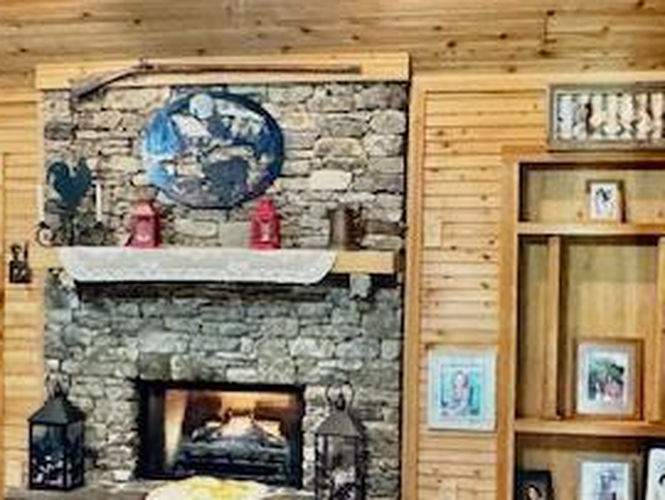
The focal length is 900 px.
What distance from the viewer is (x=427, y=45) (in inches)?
182

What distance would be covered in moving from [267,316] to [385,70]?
143 centimetres

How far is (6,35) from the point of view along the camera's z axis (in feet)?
15.9

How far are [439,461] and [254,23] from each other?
2463mm

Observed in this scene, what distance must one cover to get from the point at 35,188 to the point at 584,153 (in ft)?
10.0

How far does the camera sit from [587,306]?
4709 mm

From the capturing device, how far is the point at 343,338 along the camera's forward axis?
4715mm

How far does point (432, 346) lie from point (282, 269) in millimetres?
913

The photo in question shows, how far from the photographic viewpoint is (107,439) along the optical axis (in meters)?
4.85

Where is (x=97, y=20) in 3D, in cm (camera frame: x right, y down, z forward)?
(-121, -117, 468)

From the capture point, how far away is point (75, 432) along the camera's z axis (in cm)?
470

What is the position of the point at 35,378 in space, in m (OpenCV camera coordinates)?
(-1.72, 0.75, 5.14)

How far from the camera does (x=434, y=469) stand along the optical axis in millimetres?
4701

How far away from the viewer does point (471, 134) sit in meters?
4.72

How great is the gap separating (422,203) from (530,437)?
1.36 metres

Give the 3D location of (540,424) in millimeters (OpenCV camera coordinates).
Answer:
(1059, 895, 4526)

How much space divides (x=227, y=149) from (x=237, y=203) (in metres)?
0.29

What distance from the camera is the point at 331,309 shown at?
4.72 m
